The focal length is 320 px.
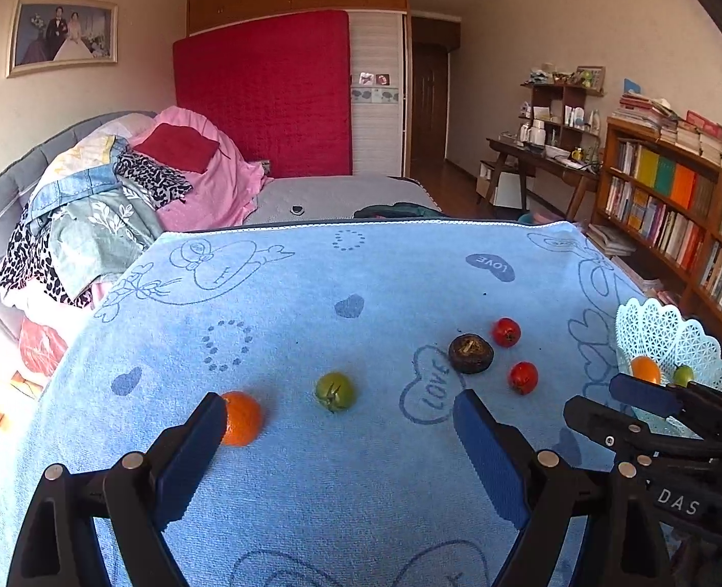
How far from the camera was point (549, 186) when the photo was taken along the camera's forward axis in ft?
7.20

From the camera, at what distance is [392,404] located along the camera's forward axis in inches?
9.06

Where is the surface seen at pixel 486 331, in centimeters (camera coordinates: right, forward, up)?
(12.7, 29.8, -3.7)

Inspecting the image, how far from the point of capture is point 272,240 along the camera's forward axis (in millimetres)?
449

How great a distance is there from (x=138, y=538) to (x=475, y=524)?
7.44 inches

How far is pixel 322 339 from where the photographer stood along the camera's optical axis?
28.4 centimetres

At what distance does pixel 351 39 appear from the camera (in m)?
2.42

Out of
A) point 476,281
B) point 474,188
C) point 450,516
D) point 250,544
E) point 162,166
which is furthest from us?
point 474,188

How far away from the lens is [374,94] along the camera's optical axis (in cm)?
280.5

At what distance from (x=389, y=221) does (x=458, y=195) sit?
10.017 ft

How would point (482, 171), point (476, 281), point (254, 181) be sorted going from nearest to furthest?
point (476, 281) → point (254, 181) → point (482, 171)

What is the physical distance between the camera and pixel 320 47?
221.5 cm

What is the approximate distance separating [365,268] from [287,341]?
153mm

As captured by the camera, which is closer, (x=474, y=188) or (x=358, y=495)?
(x=358, y=495)

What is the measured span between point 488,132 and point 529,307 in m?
3.84

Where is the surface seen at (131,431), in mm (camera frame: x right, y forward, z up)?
(-177, 179, -107)

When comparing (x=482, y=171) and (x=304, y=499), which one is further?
(x=482, y=171)

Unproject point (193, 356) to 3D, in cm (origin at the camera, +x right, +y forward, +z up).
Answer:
(-15.3, 25.5, -5.7)

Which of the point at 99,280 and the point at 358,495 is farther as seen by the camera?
the point at 99,280

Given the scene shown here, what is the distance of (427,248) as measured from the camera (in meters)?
0.45

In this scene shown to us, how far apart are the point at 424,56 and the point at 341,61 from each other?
114.18 inches

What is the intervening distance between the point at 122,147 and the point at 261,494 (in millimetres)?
1562

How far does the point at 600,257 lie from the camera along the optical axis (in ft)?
1.48
